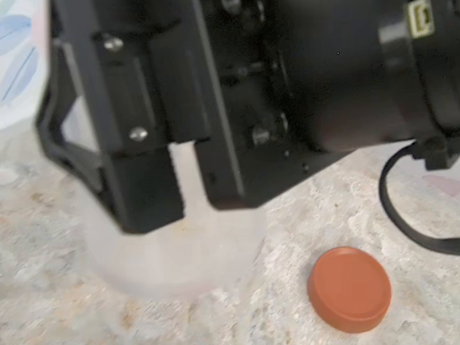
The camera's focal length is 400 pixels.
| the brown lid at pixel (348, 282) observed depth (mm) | 388 |
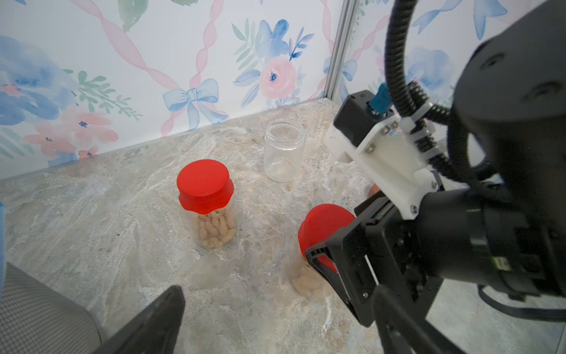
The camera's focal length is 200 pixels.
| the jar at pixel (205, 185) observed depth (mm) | 244 |
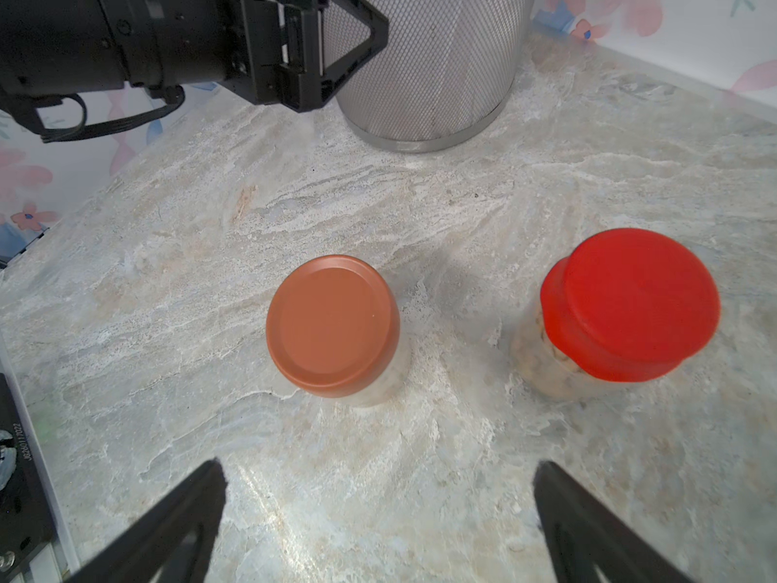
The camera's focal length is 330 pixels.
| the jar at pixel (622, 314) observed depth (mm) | 153 |
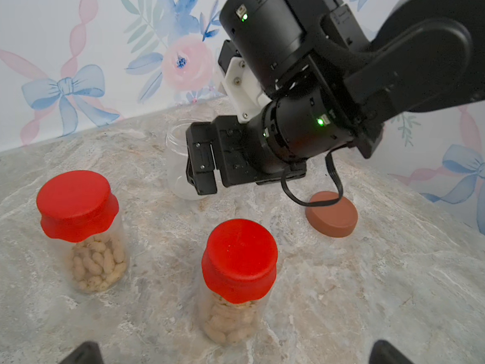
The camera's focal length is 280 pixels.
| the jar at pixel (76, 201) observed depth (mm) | 263 |
